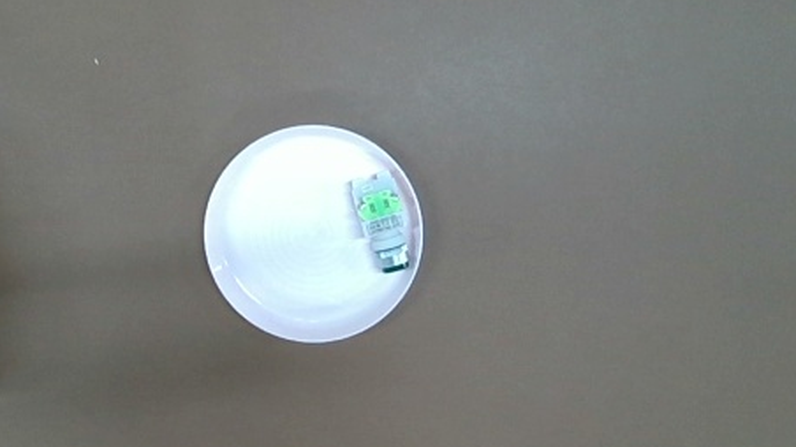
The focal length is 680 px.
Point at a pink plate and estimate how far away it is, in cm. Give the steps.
Pixel: (286, 249)
Endpoints: (314, 125), (314, 344)
Apparent size = 344 - 125 = 219 px
Physical size ~ 18.6 cm
Distance = focal length * physical size / apparent size = 680 * 18.6 / 219 = 57.8 cm
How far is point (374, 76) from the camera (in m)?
0.570
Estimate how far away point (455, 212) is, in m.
0.583
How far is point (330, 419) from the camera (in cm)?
61.3
